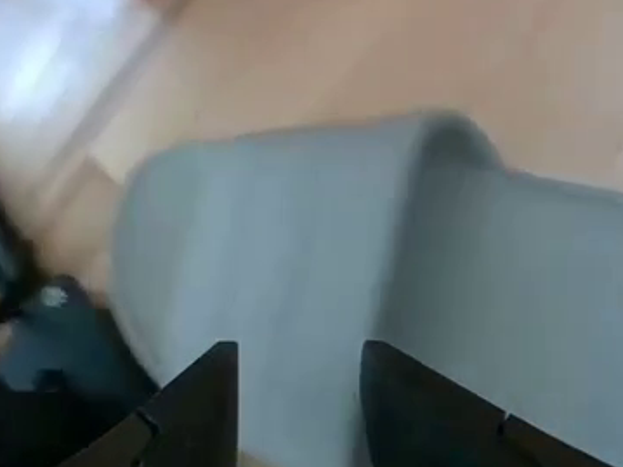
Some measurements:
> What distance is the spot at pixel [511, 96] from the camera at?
0.192 m
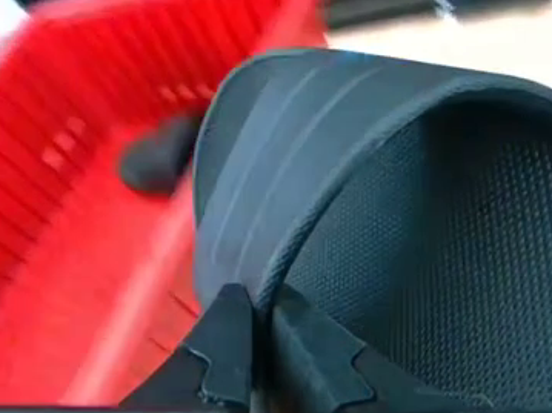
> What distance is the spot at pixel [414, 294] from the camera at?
0.145 m
